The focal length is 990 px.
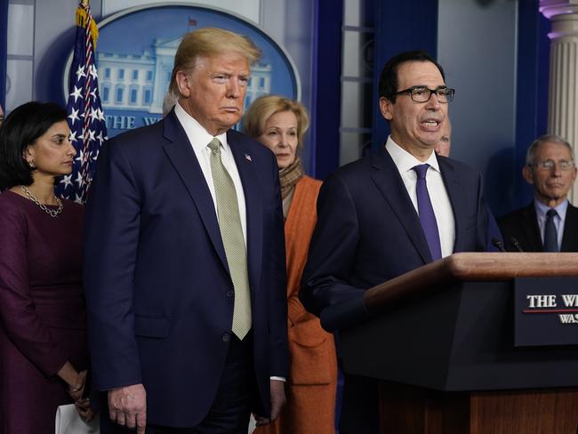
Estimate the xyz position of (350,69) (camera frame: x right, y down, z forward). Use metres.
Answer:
(0.33, -0.78, 5.20)

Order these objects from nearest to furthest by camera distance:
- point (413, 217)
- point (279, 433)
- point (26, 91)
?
point (413, 217) → point (279, 433) → point (26, 91)

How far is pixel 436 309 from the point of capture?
5.32 feet

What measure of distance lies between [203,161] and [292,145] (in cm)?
142

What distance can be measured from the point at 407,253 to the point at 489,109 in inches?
132

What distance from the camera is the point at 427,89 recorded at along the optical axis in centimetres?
245

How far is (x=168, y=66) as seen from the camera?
4.96 m

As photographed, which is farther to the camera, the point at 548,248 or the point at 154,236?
the point at 548,248

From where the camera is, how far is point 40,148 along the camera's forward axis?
3.55 metres

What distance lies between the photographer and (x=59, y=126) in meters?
3.60

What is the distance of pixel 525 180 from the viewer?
5.60 metres

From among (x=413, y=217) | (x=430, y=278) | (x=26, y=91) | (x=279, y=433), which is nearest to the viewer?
(x=430, y=278)

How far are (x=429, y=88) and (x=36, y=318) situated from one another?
1570 mm

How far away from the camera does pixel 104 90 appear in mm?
4906

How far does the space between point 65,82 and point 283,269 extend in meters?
2.45

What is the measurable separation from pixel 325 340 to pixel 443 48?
7.62ft

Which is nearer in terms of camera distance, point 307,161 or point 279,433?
point 279,433

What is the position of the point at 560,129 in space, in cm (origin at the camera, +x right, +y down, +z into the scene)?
(154, -50, 561)

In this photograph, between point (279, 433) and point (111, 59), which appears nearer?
point (279, 433)

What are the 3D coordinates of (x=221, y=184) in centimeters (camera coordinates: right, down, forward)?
(-17, -8, 252)

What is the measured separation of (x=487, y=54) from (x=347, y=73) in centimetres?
85

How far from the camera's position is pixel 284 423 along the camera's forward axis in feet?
11.9

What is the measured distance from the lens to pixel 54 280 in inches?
133
